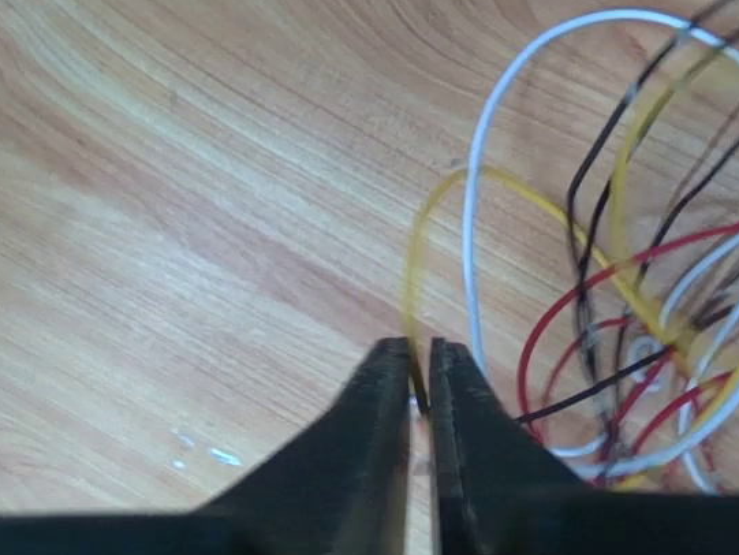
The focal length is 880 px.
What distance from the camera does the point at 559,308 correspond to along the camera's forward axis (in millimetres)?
211

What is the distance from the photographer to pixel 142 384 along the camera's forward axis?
238mm

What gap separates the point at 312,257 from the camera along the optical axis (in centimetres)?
22.0

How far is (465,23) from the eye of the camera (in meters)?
0.198

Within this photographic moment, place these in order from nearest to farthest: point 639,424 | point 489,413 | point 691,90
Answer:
point 489,413, point 691,90, point 639,424

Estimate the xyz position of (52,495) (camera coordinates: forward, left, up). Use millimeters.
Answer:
(253, 89, -61)

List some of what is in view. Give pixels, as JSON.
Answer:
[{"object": "yellow cable", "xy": [418, 233]}]

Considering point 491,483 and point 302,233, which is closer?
point 491,483

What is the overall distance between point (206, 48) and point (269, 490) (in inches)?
5.87

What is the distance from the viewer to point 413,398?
0.393 feet

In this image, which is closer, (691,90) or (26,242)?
(691,90)

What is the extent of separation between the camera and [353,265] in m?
0.218

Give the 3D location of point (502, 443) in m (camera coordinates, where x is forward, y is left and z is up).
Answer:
(0.096, -0.015, -0.018)

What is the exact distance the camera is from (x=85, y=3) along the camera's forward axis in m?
0.214

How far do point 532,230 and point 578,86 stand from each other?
0.035 metres

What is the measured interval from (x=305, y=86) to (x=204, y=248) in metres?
0.048

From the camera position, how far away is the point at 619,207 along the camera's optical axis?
0.202 m

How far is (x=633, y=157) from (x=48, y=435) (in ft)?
0.564
